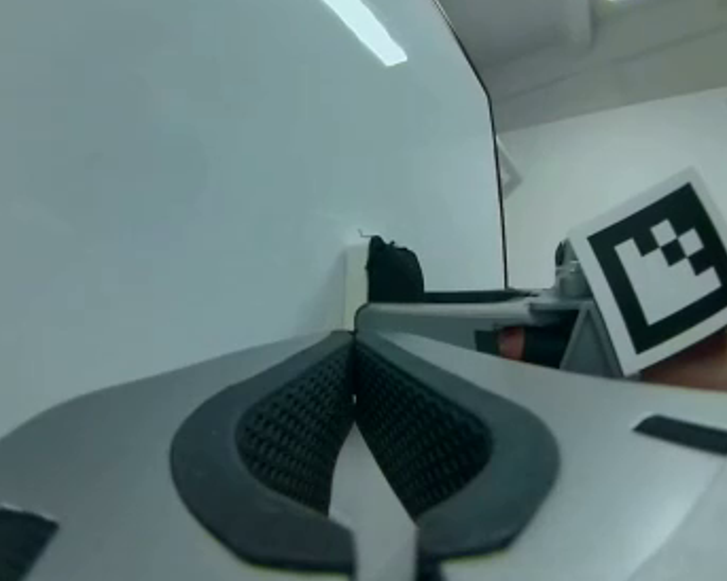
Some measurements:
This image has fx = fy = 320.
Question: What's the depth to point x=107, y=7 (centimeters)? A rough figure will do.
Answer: 7 cm

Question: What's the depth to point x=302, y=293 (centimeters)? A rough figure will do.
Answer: 19 cm

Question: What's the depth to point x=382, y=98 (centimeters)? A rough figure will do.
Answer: 26 cm

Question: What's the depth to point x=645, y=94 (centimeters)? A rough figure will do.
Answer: 196 cm

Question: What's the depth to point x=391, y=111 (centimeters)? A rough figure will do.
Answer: 27 cm

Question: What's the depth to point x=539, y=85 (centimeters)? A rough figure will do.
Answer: 245 cm

